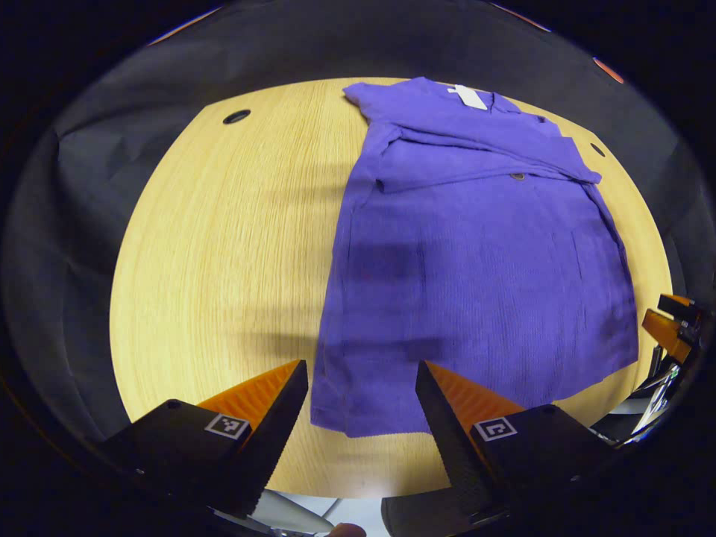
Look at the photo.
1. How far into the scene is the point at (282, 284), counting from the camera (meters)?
0.22
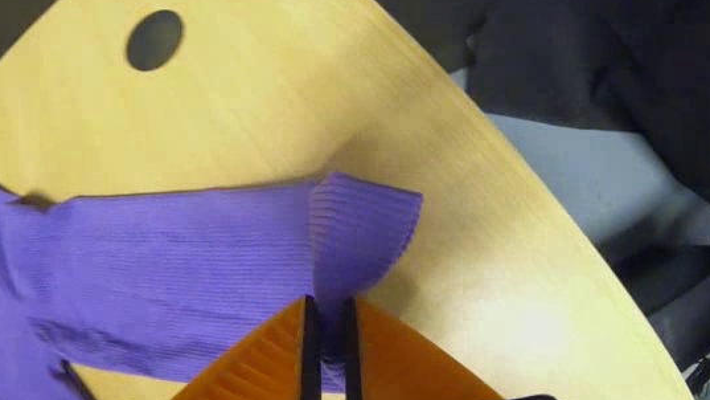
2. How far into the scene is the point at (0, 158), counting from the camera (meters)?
0.29
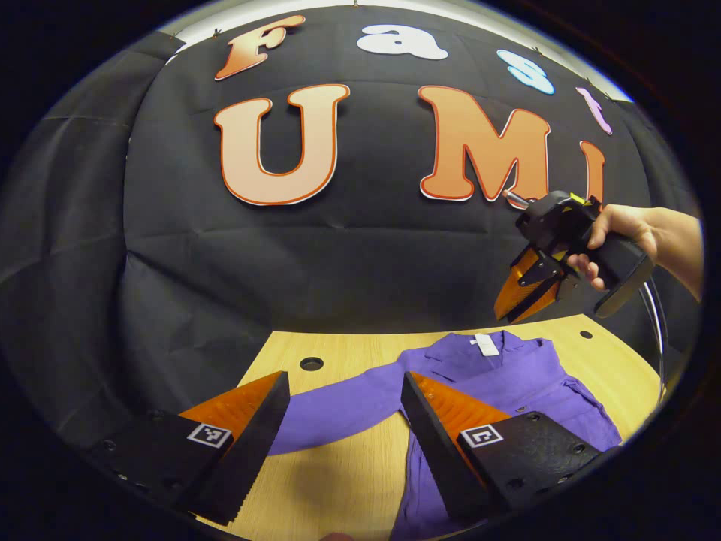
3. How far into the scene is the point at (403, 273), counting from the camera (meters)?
0.59
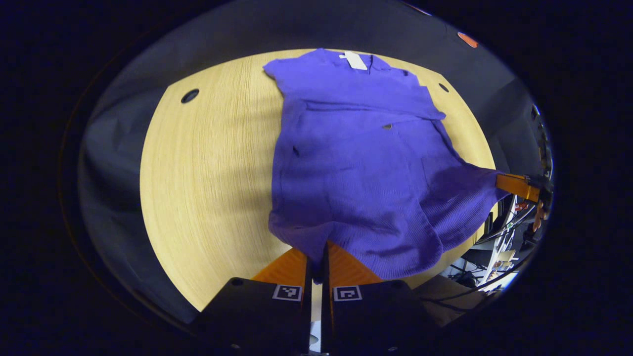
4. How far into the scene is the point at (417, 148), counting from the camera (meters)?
0.28
